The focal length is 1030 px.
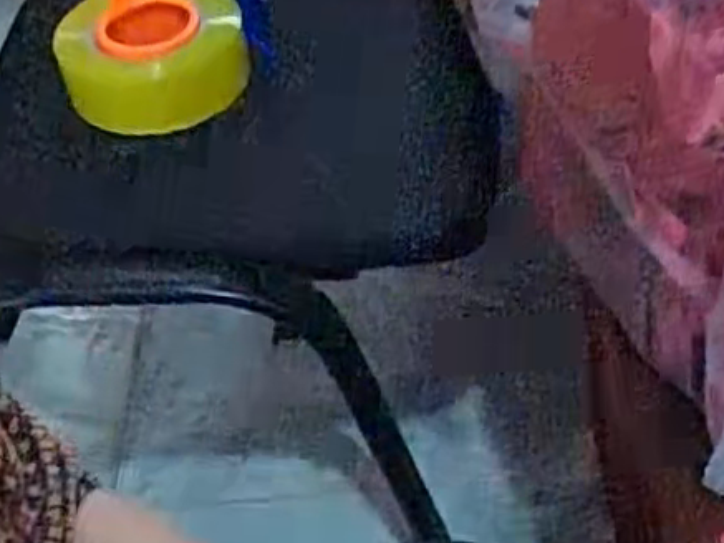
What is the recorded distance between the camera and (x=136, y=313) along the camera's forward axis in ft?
3.569

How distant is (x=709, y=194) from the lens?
36.3 centimetres

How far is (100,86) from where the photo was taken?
2.342 feet

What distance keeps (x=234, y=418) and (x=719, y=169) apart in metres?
0.823

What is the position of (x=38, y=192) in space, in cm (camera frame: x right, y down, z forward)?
(-27.9, -6.8, 89.3)

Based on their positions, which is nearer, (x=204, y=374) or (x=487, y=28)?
(x=487, y=28)

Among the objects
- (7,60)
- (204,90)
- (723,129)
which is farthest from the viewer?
(7,60)

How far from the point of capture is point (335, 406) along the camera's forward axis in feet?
3.486

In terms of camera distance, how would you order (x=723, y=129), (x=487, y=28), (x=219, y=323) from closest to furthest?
(x=723, y=129) → (x=487, y=28) → (x=219, y=323)

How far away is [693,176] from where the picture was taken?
0.369 metres

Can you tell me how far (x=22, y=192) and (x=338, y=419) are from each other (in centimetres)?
38.9

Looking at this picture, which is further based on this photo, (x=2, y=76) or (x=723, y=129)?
(x=2, y=76)

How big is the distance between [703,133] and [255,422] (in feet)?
2.665

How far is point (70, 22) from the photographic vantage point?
69.2 cm

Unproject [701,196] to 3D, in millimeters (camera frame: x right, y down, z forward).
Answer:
(122, -27, 366)

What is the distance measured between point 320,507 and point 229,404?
169 millimetres

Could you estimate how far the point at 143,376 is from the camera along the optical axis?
1.111 m

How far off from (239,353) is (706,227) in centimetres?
75.8

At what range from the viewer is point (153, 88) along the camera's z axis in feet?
2.280

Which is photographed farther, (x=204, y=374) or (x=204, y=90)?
(x=204, y=374)

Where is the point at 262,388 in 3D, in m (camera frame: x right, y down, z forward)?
(-0.105, 0.123, 1.090)

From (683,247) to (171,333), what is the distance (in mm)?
787

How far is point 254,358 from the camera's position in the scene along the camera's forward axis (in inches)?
42.27
